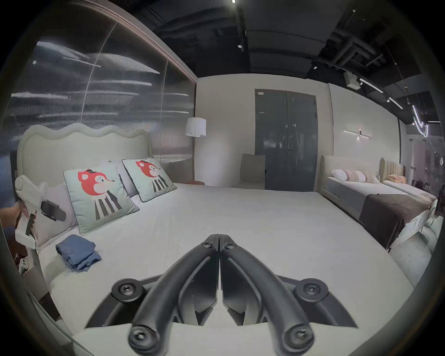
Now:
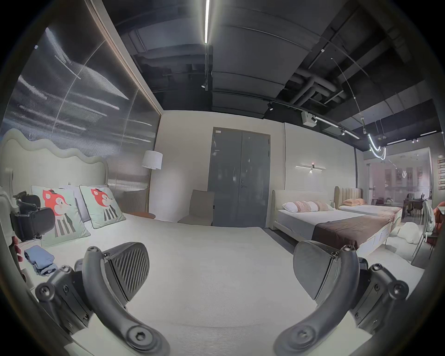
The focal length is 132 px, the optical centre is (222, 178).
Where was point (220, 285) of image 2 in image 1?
[302, 254]
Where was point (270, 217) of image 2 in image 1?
[318, 184]
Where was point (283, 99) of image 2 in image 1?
[325, 57]
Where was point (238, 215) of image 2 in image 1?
[286, 181]
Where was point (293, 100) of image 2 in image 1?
[335, 59]
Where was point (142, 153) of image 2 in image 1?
[184, 121]
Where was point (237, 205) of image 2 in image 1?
[285, 170]
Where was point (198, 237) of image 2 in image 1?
[260, 202]
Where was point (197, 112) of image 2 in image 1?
[234, 76]
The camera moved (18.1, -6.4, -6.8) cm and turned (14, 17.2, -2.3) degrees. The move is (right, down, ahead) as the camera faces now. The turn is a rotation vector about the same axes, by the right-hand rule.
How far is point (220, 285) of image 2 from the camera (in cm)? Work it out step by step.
Match in image 1: (302, 254)
Lens distortion: too large to triangulate
Depth by eye ≈ 44.9 cm
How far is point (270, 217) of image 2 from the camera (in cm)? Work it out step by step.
Match in image 1: (318, 184)
Lens distortion: too large to triangulate
Depth by eye ≈ 293.5 cm
